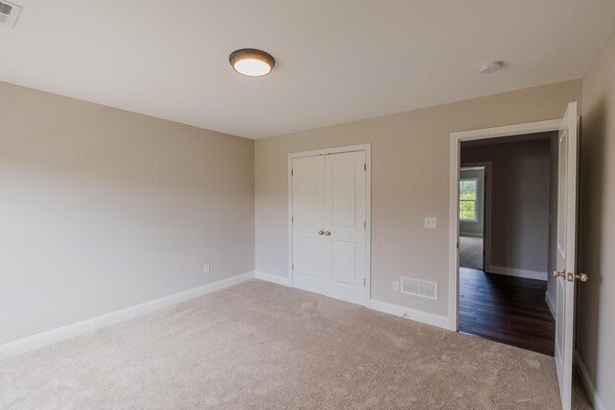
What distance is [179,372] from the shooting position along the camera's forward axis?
7.46 feet

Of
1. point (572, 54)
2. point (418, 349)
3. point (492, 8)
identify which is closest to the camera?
point (492, 8)

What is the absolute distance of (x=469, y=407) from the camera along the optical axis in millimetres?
1902

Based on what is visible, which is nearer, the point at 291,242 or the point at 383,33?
the point at 383,33

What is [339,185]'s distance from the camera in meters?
3.86

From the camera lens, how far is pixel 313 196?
13.5ft

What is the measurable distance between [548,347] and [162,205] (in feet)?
14.3

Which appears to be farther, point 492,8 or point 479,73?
point 479,73

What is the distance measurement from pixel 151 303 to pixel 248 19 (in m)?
3.32

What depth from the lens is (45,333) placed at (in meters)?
2.68

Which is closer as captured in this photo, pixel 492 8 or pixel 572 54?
pixel 492 8

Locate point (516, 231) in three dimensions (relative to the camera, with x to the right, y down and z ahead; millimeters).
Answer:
(3722, 477, 5069)

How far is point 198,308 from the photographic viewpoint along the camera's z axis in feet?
11.5

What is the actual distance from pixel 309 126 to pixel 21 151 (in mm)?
3012

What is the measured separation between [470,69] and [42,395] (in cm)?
394

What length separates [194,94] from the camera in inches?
107

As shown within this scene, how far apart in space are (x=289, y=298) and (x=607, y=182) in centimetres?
332

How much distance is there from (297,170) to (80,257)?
2.77 meters

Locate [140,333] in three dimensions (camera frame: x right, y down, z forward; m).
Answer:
(-1.72, 1.32, 2.91)

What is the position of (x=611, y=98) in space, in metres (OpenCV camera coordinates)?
(1.85, -0.65, 1.73)

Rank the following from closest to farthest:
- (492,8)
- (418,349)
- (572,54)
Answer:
(492,8)
(572,54)
(418,349)

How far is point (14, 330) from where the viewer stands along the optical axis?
2.52m

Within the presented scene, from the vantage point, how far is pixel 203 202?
4018 mm
